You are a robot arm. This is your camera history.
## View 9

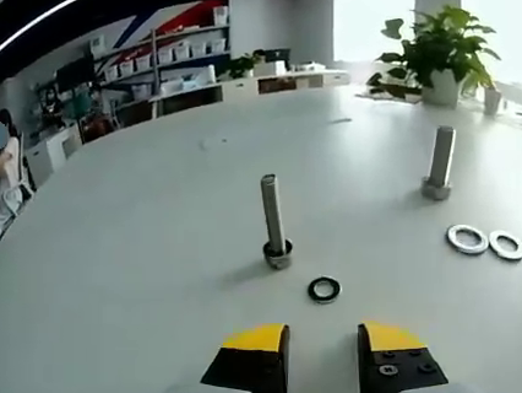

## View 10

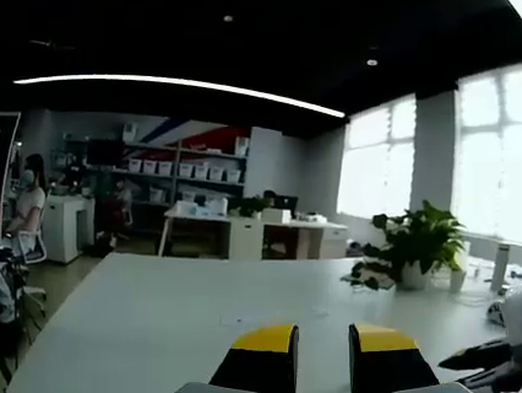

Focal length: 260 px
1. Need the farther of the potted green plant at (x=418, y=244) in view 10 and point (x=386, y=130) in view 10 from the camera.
My answer is point (x=386, y=130) in view 10.
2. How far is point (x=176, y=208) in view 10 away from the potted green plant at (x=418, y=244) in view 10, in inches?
Around 110.2 inches, point to point.
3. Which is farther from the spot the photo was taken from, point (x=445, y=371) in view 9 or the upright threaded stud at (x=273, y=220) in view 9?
The upright threaded stud at (x=273, y=220) in view 9 is the farther one.
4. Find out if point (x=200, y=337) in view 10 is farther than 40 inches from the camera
no
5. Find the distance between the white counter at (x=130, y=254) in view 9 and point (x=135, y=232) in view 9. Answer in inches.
Roughly 1.3 inches.
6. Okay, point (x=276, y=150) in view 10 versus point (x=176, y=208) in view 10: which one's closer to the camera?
Point (x=176, y=208) in view 10, I think.
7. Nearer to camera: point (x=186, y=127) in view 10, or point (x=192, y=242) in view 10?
Pretty sure it's point (x=192, y=242) in view 10.
